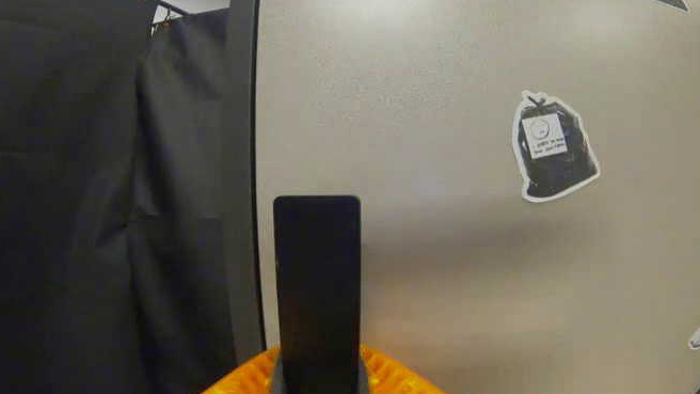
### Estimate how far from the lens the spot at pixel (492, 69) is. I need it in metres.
0.135

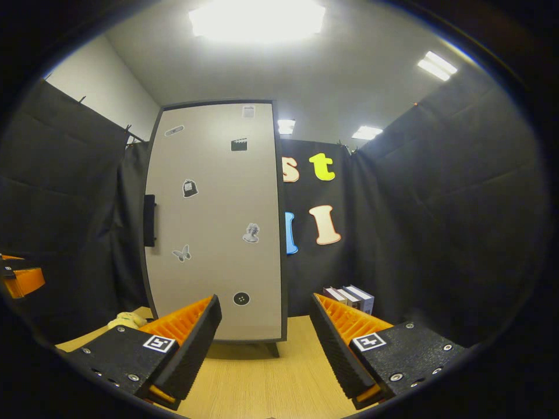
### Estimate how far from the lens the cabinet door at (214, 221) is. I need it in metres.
0.421

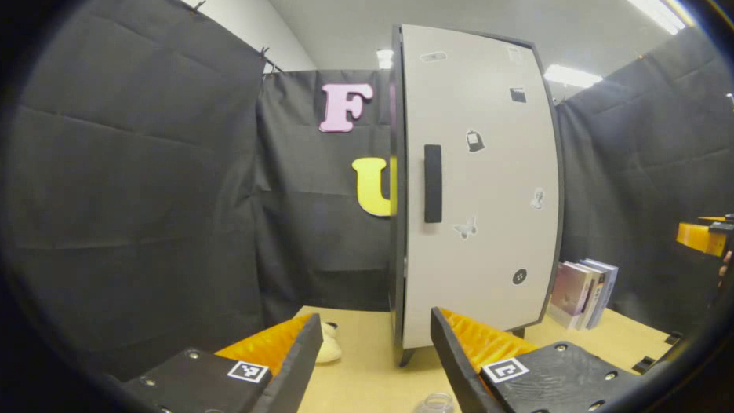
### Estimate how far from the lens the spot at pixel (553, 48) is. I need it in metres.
1.815

